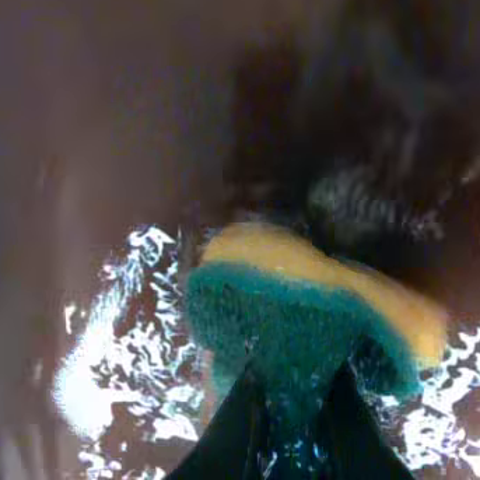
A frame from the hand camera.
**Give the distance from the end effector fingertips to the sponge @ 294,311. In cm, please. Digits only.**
2

